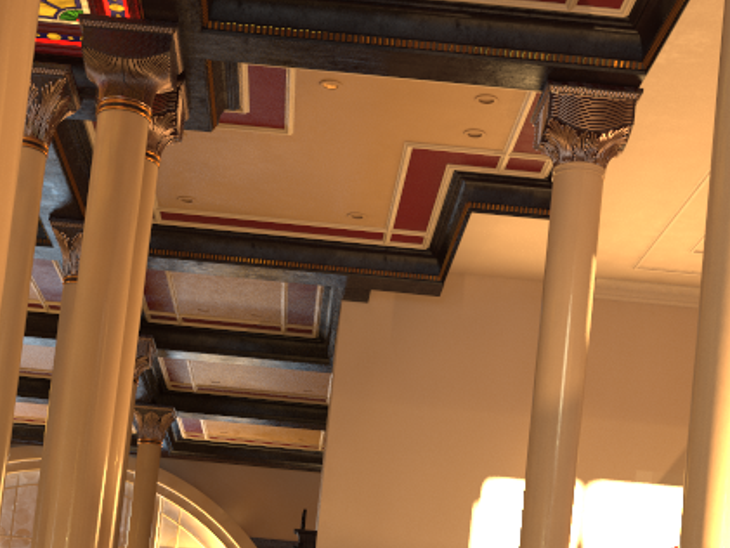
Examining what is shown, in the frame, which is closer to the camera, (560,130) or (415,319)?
(560,130)

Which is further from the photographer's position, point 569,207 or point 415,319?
point 415,319

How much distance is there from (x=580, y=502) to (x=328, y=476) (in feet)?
8.67

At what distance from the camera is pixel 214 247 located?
1549 cm

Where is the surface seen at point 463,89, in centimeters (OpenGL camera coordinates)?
(71, 134, -1190)

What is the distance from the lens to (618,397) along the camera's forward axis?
52.6 feet

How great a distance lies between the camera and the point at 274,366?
19478 mm

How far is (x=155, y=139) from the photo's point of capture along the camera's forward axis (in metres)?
11.4

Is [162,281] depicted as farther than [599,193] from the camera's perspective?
Yes

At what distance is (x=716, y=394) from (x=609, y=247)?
9.36m

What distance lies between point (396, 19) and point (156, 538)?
57.2 ft

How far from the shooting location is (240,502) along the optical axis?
88.2 feet

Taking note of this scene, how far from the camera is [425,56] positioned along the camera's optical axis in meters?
10.7

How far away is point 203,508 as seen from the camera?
2652 cm

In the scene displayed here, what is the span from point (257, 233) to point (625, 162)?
3891 millimetres

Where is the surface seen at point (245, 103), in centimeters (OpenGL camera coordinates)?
(-97, 131, -1239)

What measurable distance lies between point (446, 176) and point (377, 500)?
3923mm

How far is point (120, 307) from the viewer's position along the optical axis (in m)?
10.2

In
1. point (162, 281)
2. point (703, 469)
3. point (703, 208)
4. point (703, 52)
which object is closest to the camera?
point (703, 469)

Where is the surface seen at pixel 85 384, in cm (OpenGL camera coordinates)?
(-183, -71, -993)

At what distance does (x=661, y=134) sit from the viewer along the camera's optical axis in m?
12.7

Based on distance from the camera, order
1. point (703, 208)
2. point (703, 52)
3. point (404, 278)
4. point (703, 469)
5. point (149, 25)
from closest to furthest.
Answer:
point (703, 469) < point (149, 25) < point (703, 52) < point (703, 208) < point (404, 278)

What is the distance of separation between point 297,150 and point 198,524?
47.8 feet
